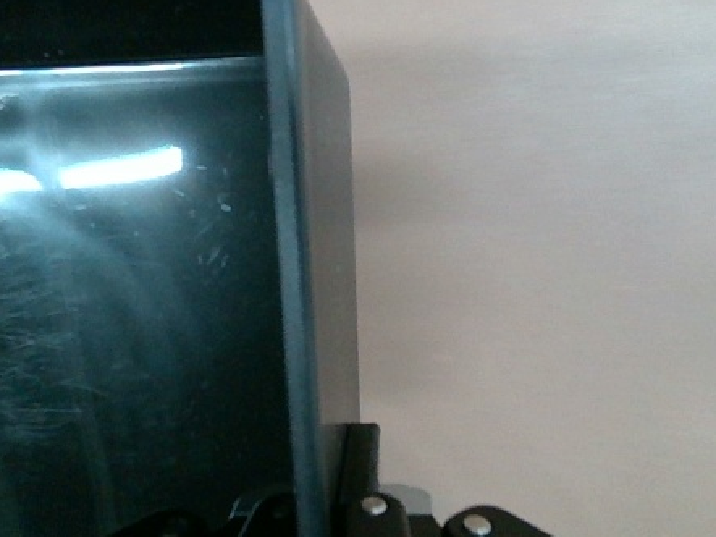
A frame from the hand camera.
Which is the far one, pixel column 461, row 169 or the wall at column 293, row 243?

pixel column 461, row 169

